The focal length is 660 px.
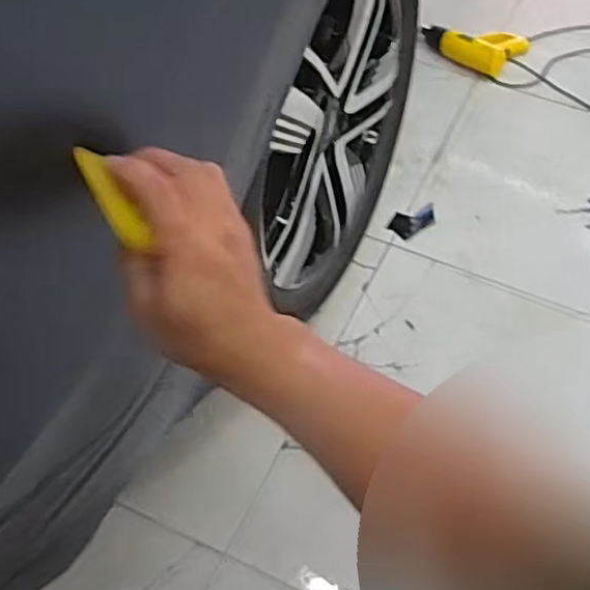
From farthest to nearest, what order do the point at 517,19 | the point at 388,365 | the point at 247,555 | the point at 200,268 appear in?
the point at 517,19 → the point at 388,365 → the point at 247,555 → the point at 200,268

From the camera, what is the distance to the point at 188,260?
0.39m

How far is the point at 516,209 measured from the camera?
137.9cm

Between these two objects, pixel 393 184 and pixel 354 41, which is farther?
pixel 393 184

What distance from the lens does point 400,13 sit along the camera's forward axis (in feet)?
3.52

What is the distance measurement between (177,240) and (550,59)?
1.64 m

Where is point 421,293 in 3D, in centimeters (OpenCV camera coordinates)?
(24.4, -0.7, 128.0)

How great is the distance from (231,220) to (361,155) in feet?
2.62

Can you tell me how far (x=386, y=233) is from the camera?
1.33 meters

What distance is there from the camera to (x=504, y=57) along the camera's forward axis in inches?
61.31

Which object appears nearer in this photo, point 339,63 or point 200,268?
point 200,268

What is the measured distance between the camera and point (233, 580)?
38.55 inches

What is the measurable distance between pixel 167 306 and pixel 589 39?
1693mm

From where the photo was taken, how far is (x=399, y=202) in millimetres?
1371

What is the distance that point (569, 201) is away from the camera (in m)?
1.36

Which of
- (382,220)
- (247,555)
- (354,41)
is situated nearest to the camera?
(354,41)

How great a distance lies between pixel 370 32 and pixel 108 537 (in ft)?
2.64

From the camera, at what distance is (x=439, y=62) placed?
1.66 metres

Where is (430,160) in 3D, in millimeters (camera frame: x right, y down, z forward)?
(301, -303, 1434)

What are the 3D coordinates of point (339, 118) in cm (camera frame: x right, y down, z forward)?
(7.0, -28.6, 104.3)

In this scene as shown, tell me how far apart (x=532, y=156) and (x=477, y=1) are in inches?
34.67

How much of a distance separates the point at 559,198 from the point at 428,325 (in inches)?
17.23

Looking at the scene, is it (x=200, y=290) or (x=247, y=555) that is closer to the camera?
(x=200, y=290)
